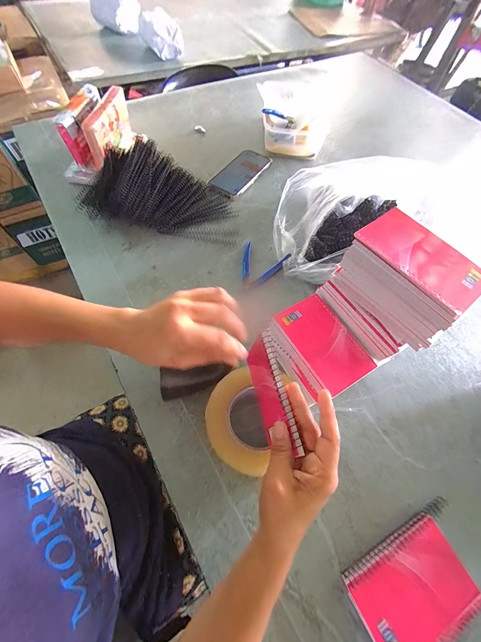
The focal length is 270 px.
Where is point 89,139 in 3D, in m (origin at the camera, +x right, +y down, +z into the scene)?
(-0.303, -0.366, 0.539)

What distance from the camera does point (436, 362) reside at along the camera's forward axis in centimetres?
43.5

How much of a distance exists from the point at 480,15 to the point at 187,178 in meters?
2.14

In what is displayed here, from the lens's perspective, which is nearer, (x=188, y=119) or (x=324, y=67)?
(x=188, y=119)

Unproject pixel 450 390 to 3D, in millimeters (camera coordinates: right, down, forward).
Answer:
(329, 109, 413)

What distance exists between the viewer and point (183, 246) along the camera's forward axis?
52.5 centimetres

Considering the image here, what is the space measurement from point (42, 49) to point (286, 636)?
2.19 m

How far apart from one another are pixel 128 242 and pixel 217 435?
40.4cm

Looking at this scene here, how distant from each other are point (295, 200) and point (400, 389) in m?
0.41

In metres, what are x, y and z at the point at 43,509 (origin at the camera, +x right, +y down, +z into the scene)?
(-0.167, 0.160, 0.225)

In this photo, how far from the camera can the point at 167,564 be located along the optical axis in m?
0.40

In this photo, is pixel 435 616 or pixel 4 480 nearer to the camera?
pixel 4 480

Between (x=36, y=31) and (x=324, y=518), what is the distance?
2.22m

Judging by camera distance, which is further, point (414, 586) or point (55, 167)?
point (55, 167)

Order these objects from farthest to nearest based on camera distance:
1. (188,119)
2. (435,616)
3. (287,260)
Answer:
1. (188,119)
2. (287,260)
3. (435,616)

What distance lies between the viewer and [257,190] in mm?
618

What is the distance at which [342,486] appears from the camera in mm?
341

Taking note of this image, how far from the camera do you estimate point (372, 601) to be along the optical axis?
0.922 feet

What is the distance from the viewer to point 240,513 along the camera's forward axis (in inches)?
12.86

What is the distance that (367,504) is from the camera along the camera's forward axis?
334 millimetres

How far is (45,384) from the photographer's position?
55.72 inches

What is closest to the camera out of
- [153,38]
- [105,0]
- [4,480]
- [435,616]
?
[4,480]

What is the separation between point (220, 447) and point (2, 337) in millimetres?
278
